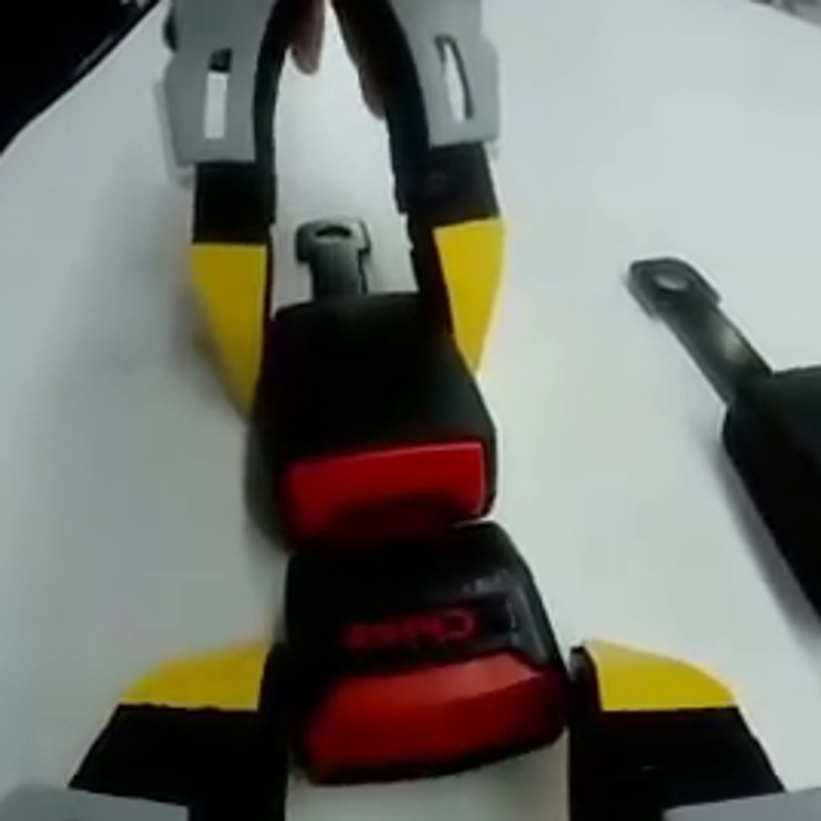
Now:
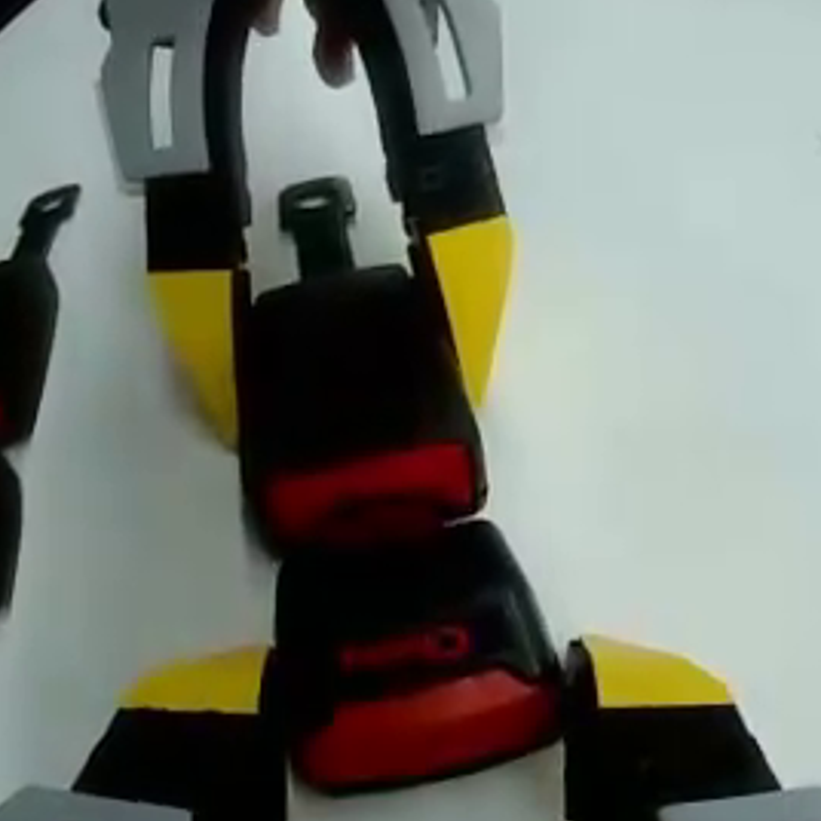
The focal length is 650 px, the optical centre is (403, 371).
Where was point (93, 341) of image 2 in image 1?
[497, 407]
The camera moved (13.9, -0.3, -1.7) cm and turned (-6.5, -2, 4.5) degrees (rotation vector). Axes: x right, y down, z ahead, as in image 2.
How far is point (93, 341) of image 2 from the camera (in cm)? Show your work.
Same point in image 1: (497, 407)
Lens distortion: too large to triangulate
Estimated depth ≈ 20.2 cm
